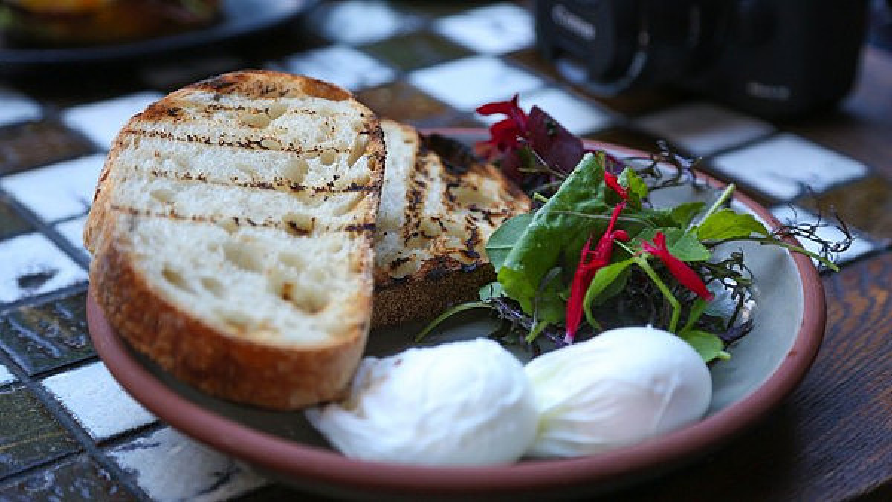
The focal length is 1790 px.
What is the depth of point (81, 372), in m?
0.69
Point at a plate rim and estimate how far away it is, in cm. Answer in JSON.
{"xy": [473, 478], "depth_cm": 54.9}
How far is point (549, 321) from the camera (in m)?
0.65
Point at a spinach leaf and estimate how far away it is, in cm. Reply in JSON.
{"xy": [556, 232], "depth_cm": 65.6}
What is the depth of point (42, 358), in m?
0.70
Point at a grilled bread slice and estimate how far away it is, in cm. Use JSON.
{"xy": [243, 235], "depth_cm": 63.5}
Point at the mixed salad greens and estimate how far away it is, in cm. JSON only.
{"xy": [616, 242], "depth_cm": 65.6}
